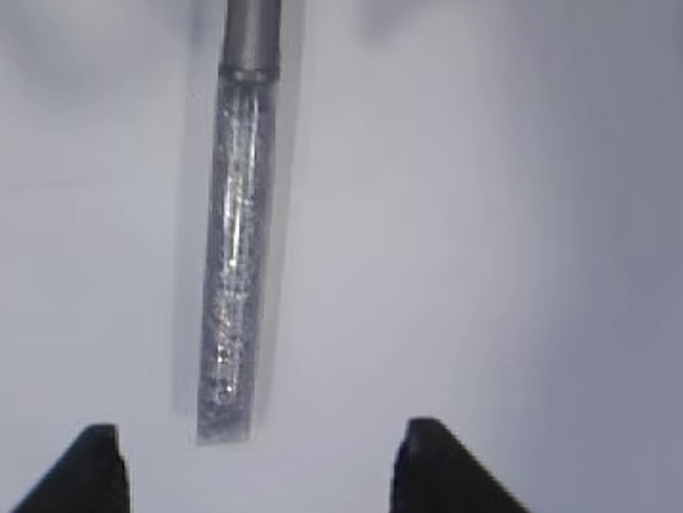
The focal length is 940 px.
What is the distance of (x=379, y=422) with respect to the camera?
248 mm

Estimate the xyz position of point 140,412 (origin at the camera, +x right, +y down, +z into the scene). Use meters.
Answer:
(-0.054, 0.042, 0.247)

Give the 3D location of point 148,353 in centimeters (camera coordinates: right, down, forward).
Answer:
(-5.0, 2.5, 24.1)

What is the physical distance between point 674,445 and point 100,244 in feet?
0.506

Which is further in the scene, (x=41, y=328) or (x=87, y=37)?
(x=41, y=328)

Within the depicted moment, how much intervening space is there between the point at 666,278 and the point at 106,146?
13.7 centimetres

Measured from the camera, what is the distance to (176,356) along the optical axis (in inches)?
9.49

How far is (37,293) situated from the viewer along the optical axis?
23.4 cm

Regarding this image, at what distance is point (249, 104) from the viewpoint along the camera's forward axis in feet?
0.671

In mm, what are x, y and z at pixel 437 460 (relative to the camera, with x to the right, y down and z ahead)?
(10, 22, 105)

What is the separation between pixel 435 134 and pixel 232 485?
0.111 meters

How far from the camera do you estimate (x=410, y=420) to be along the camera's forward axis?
0.805 feet

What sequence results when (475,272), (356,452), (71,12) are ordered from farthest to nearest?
(356,452), (475,272), (71,12)

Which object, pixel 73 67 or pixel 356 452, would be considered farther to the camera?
pixel 356 452

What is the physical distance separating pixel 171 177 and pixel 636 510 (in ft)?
0.492

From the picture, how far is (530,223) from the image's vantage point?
22.7 centimetres

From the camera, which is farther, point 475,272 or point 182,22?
point 475,272

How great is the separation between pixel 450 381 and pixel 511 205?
49 millimetres

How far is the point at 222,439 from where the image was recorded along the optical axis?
0.821ft

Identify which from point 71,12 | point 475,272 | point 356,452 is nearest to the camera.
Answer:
point 71,12

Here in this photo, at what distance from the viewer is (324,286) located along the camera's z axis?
0.233 metres

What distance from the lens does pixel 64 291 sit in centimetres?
23.4
